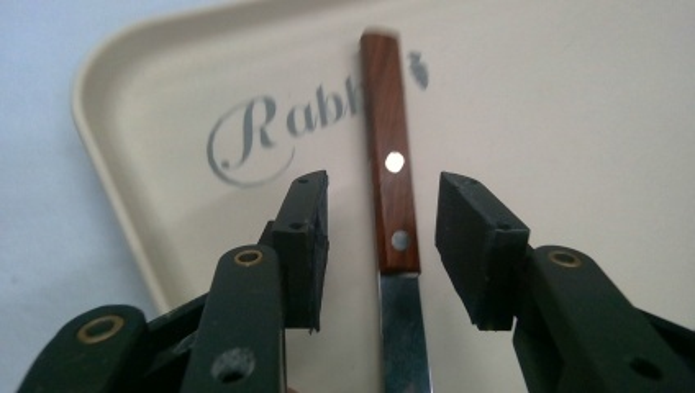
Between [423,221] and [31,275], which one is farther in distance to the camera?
[423,221]

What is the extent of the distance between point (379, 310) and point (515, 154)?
90mm

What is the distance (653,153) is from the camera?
171mm

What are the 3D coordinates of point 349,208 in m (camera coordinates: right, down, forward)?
(0.001, 0.004, 0.125)

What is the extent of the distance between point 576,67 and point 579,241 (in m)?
0.10

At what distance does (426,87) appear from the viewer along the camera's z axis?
15.4 cm

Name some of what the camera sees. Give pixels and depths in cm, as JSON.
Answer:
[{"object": "brown wooden handle", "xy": [389, 164], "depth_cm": 12.8}]

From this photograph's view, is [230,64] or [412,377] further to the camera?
[230,64]

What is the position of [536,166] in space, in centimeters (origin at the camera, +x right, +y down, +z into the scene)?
(8.1, -1.3, 15.2)

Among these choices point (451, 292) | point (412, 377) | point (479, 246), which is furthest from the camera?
point (451, 292)

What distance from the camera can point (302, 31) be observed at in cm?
15.0

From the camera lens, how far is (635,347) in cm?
4.9

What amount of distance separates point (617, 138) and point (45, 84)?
237mm

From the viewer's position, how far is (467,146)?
5.79 inches

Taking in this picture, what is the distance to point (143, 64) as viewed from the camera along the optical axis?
123 mm

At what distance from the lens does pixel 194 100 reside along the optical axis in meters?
0.13

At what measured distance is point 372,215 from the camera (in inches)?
4.95

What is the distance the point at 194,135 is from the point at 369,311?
8.3 cm
